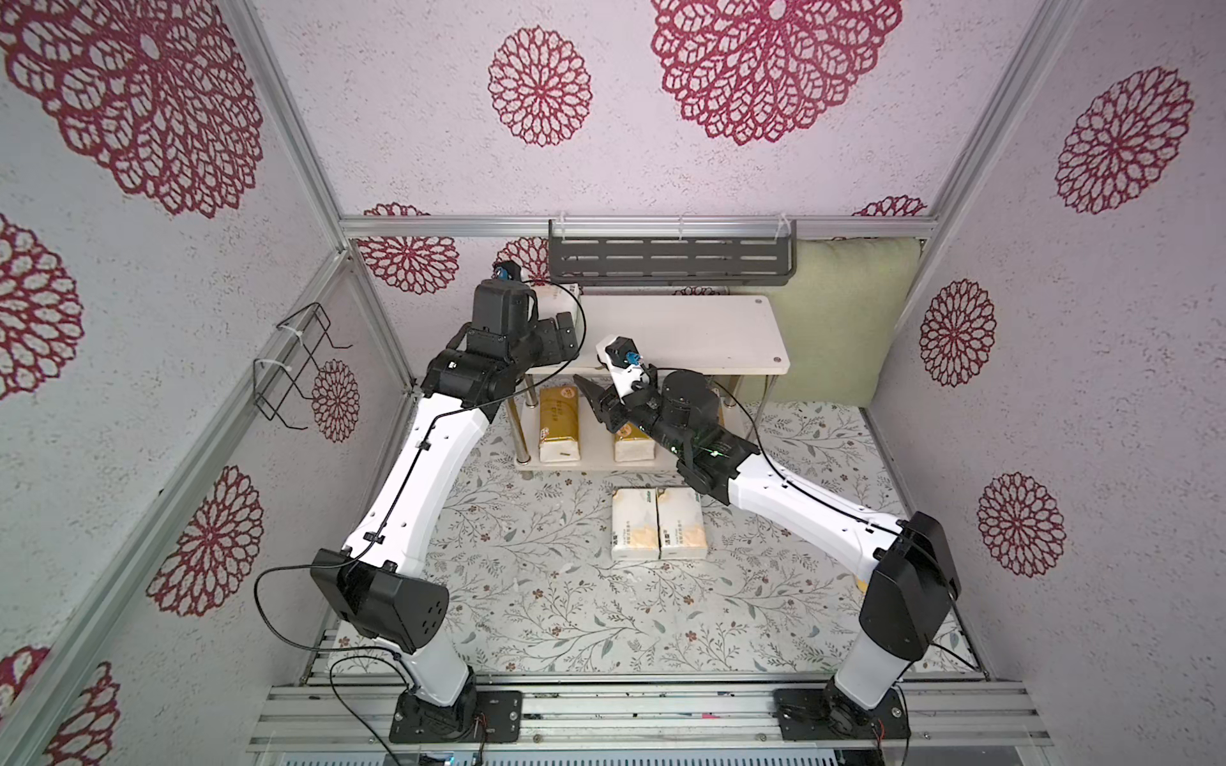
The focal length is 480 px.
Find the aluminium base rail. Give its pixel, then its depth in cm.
(340, 719), 75.5 cm
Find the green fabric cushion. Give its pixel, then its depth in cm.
(833, 320), 100.1 cm
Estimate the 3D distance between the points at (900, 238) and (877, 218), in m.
0.063
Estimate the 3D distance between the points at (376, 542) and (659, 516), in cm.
58.7
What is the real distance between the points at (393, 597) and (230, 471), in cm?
47.7
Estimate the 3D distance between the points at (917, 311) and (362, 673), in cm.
131.9
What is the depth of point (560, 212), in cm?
93.1
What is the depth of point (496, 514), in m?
0.996
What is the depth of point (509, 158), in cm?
87.2
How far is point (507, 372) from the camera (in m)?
0.532
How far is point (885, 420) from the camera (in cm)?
118.0
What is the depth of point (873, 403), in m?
1.193
